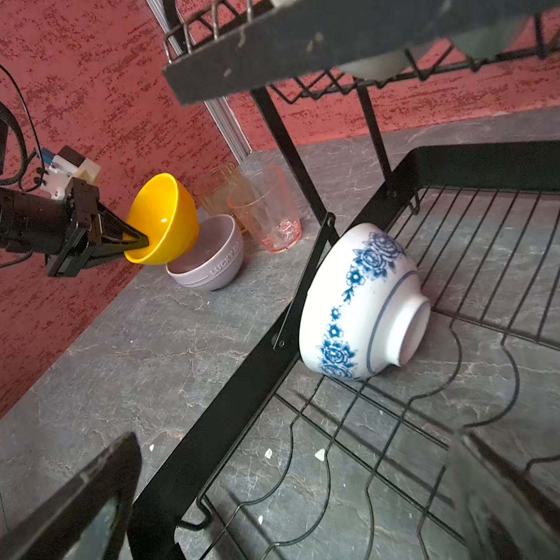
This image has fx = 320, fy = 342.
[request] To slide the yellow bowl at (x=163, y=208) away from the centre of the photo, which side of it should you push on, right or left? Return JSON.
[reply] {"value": "right"}
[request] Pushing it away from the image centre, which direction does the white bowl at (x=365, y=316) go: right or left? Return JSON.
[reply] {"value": "right"}
